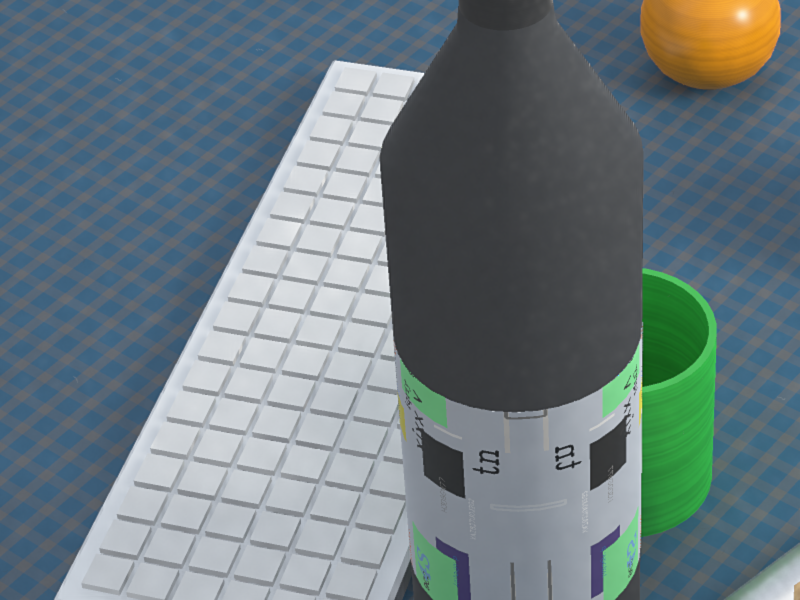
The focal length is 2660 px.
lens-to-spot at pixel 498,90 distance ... 33.2 inches.
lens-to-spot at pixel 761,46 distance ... 49.2 inches.
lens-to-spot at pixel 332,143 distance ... 48.9 inches.
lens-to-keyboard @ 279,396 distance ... 44.0 inches.
